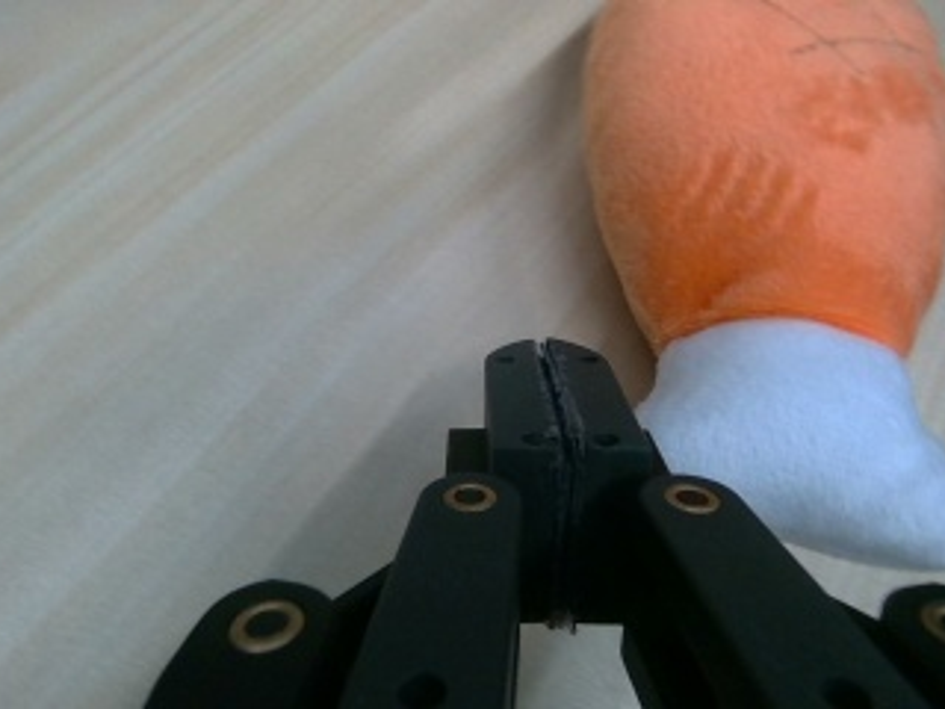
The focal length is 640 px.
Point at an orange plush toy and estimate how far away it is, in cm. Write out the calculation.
Position in the image: (772, 110)
Opposite edges: (626, 296), (938, 271)
Size in the image = sqrt((938 - 626)^2 + (296 - 271)^2) = 313 px
Real size ≈ 6.0 cm
Depth = focal length * real size / size in the image = 640 * 6.0 / 313 = 12.3 cm
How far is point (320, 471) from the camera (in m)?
0.120
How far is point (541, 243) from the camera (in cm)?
14.8
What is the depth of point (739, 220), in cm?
12.1
